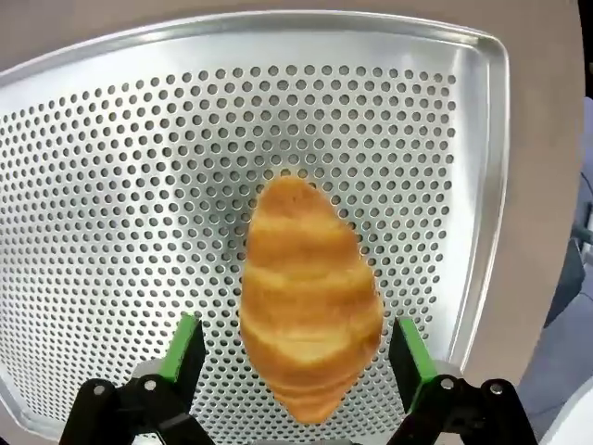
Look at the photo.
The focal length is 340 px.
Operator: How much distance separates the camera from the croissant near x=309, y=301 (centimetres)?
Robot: 13.2 centimeters.
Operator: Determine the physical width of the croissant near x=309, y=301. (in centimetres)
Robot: 6.7 centimeters.
